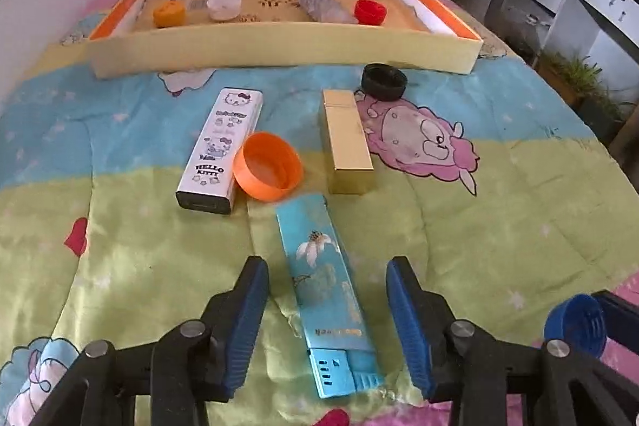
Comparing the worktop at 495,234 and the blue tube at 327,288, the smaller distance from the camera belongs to the blue tube.
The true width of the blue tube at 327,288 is 2 centimetres.
